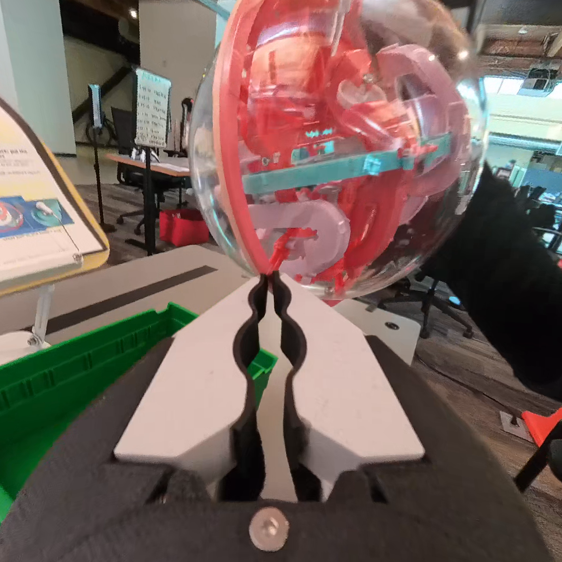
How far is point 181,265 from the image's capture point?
3.013 feet

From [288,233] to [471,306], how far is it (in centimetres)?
30.5

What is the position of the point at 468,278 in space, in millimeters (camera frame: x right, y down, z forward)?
(199, -2, 346)

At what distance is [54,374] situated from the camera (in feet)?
1.210

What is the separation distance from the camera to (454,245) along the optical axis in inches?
13.11

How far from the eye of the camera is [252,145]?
0.444 ft

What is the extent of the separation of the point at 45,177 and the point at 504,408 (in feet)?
6.773

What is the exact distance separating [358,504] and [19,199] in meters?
0.534

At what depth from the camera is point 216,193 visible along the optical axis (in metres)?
0.146

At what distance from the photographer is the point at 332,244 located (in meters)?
0.149

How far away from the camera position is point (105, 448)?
0.199ft

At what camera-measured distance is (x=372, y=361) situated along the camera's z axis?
0.280 ft

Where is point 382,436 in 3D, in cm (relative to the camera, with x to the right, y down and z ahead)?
(2.1, 3.3, 6.5)

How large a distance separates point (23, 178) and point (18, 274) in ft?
0.518

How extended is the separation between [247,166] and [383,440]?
0.373ft

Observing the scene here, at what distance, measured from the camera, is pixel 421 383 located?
79mm

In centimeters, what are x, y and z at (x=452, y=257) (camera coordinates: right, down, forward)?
(17.8, -2.3, 34.1)
